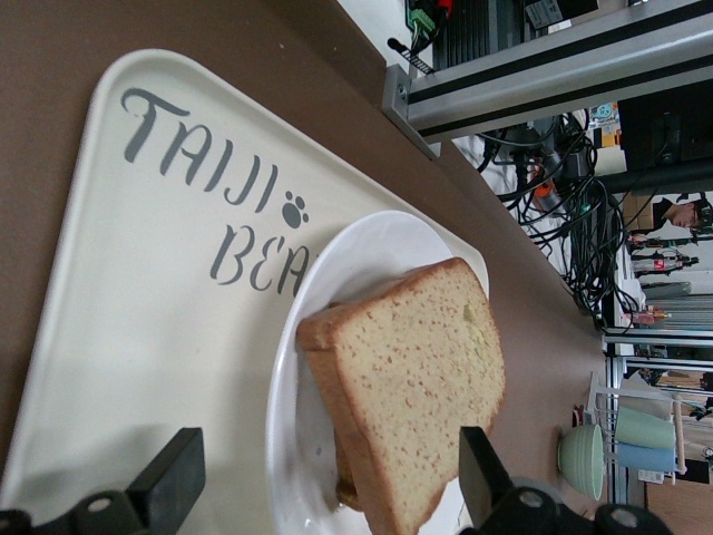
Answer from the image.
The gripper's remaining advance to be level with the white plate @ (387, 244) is 0.111 m.
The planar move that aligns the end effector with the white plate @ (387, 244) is 0.027 m to the right and 0.070 m up.
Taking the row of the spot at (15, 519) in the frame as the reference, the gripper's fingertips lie above it.
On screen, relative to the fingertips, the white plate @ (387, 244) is higher.
